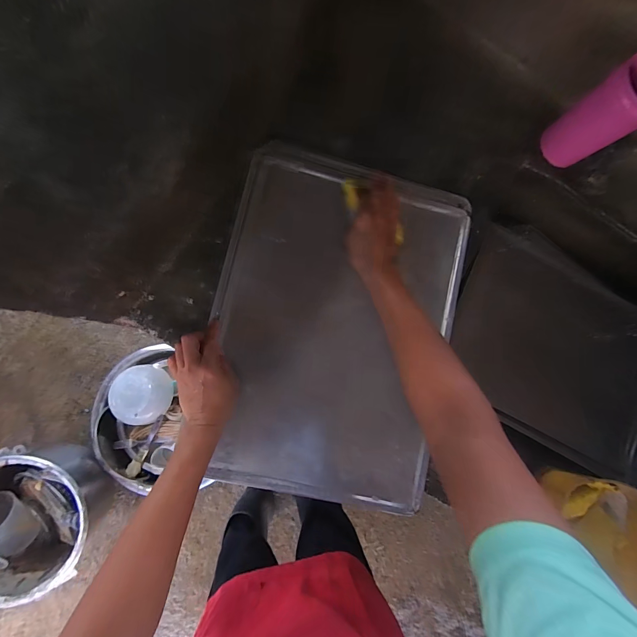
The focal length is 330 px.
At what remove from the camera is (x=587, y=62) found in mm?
545

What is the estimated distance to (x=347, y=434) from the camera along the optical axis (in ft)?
1.519

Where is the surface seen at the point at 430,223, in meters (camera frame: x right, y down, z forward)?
(0.171, -0.144, 0.495)

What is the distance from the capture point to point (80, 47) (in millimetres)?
184

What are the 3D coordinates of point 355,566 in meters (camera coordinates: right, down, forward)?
(0.068, 0.455, 0.600)

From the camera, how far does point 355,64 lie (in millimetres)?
469

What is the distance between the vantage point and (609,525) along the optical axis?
1.589 ft

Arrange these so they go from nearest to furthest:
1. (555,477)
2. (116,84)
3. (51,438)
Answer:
(116,84) < (555,477) < (51,438)

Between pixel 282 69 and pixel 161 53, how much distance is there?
0.801 feet

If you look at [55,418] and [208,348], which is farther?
[55,418]

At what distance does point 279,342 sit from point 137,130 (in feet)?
0.933

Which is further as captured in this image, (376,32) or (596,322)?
(596,322)

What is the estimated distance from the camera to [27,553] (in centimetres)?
90.4

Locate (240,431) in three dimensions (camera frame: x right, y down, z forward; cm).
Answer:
(-10.5, 15.1, 43.5)

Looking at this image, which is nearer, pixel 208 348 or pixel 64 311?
pixel 64 311

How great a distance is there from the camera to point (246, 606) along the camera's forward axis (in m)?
0.507

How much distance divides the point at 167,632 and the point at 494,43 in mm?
1754

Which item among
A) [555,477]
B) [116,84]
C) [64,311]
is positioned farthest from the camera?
[555,477]

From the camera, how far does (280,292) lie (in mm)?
458

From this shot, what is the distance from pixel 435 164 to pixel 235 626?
754mm

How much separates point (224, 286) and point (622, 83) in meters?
0.588

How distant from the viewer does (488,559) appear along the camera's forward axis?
0.650 ft

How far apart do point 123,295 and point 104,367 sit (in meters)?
0.886
